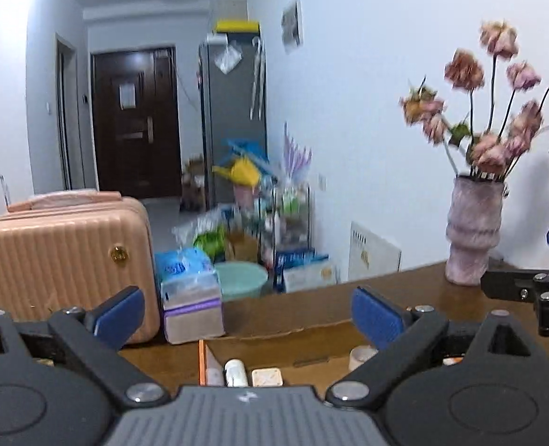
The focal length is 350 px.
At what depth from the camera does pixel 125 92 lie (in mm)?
4181

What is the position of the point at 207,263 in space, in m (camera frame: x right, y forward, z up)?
(-0.115, 0.596, -0.070)

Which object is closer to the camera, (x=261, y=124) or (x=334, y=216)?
(x=334, y=216)

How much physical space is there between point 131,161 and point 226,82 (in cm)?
221.7

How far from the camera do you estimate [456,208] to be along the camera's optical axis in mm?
715

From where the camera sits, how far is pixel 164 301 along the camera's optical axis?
54.9cm

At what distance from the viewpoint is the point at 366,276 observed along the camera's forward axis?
5.366 ft

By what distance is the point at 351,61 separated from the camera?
1.534 metres

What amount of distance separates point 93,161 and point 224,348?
458.4 cm

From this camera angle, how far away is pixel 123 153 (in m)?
4.401

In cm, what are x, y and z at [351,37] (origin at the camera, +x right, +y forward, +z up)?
(38.0, 148.3, 87.5)

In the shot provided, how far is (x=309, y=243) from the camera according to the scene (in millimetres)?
2348

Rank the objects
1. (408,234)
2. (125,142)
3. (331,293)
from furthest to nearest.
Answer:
(125,142) → (408,234) → (331,293)

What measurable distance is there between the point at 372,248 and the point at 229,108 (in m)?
1.999

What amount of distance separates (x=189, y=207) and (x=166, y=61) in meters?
2.036

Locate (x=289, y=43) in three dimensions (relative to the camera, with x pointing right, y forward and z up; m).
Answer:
(0.123, 2.239, 1.259)

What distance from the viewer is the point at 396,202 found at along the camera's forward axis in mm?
1379

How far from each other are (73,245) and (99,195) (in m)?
0.109

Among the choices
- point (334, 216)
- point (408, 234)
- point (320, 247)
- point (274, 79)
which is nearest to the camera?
point (408, 234)

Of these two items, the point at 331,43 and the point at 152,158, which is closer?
the point at 331,43

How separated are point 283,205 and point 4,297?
5.859 feet

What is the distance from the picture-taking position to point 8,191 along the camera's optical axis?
2.147 meters
